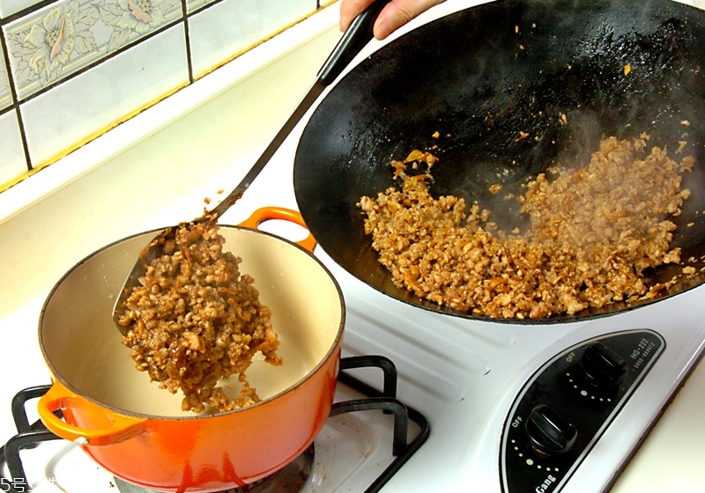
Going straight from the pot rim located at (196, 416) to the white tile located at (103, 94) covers forty centimetres.
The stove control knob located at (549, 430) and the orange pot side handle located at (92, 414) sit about thirty-six centimetres from each other.
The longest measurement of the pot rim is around twenty-two centimetres.
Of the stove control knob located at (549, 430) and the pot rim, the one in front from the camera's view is the pot rim.
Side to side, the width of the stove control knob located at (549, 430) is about four centimetres.
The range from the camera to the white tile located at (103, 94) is one hundred eleven centimetres.
